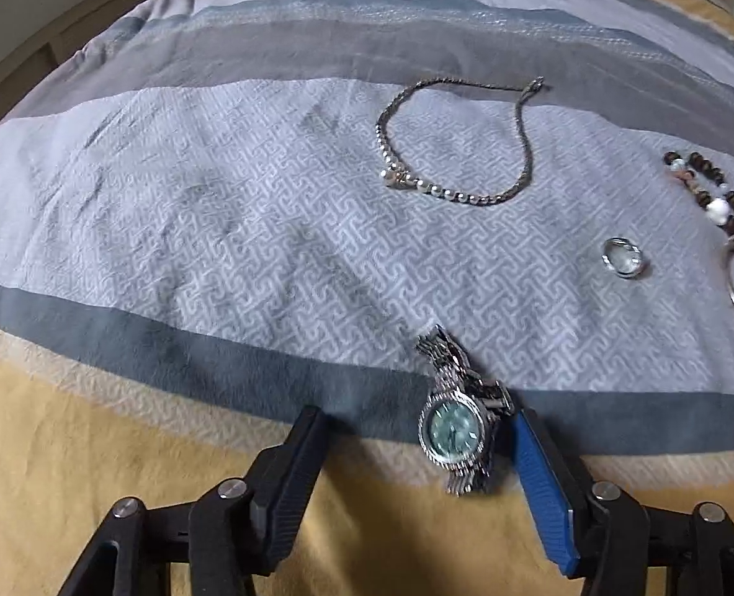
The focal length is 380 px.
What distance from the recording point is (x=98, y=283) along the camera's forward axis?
0.445ft

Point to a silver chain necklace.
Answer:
(393, 168)

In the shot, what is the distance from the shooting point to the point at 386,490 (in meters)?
0.097

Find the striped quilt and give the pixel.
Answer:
(225, 217)

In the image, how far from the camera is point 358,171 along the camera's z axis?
0.163m

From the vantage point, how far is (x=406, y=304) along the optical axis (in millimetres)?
127

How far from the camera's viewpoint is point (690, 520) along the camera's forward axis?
0.162 ft

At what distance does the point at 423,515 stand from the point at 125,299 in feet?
0.435

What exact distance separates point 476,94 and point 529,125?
4.2 cm

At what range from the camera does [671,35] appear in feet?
1.172

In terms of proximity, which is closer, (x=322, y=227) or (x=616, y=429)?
(x=616, y=429)

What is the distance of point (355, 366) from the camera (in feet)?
0.383

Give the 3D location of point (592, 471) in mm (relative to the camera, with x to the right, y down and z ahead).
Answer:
(68, 54, 94)

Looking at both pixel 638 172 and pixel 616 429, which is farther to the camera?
pixel 638 172

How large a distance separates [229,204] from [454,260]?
0.099 meters

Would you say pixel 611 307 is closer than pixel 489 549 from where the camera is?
No

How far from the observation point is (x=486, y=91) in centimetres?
20.5

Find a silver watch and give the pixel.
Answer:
[458,435]

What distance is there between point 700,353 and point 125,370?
0.712 ft

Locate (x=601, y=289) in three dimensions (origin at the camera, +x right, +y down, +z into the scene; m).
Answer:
(0.088, -0.004, 0.125)
